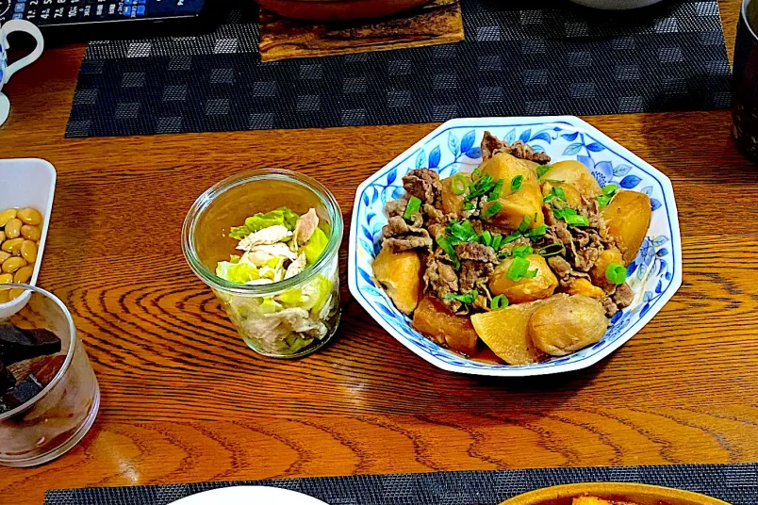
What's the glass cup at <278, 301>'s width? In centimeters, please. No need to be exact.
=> approx. 8 centimeters
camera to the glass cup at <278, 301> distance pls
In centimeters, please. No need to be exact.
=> approx. 75 centimeters
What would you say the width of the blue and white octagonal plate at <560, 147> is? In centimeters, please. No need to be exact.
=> approx. 19 centimeters
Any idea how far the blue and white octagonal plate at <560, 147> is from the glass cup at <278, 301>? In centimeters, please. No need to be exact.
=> approx. 21 centimeters
